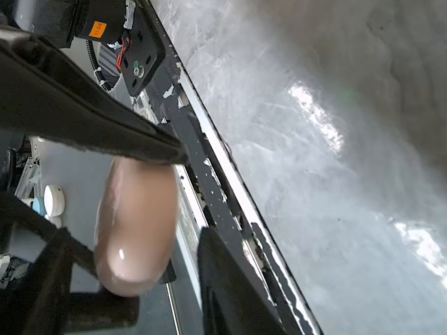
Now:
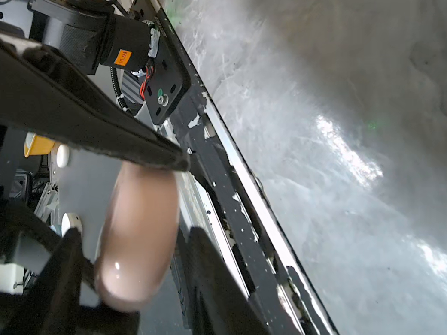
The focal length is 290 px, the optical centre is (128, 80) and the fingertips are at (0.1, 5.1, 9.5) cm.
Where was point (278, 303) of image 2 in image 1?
[243, 256]
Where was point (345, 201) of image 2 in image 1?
[304, 161]
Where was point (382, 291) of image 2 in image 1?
[332, 239]
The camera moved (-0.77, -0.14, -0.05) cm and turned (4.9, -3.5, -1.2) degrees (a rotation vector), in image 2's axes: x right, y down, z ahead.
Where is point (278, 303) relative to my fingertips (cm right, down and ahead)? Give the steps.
In image 1: (243, 256)
Lens distortion: small
Corrected for the turn = (243, 256) rotated by (-4.9, 3.5, 1.2) degrees = (267, 300)
Shift in x = 267 - 278 = -11 px
Pixels from centre = 267 - 128 = 139 px
Depth = (focal length * move right - pixels from centre * move ahead) / shift = (290 * (-0.77) - 139 * (-0.05)) / (-11) = (-223.3 - (-6.95)) / (-11) = -216.35 / (-11) = 19.7 cm
Right of the camera: about 10.3 cm
Down from the camera: about 14.2 cm
From the fingertips = (right, down, depth) - fingertips = (10.3, 14.2, 19.7) - (0.1, 5.1, 9.5) = (10.2, 9.1, 10.2) cm
Between the fingers? no
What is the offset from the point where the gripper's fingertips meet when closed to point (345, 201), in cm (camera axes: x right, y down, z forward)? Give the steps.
In image 1: (304, 161)
Lens distortion: small, but non-square pixels can throw off triangulation
Depth by eye: about 16.3 cm
Right of the camera: about 12.3 cm
Down from the camera: about 6.4 cm
From the fingertips = (right, down, depth) - fingertips = (12.3, 6.4, 16.3) - (0.1, 5.1, 9.5) = (12.2, 1.3, 6.8) cm
Between the fingers? no
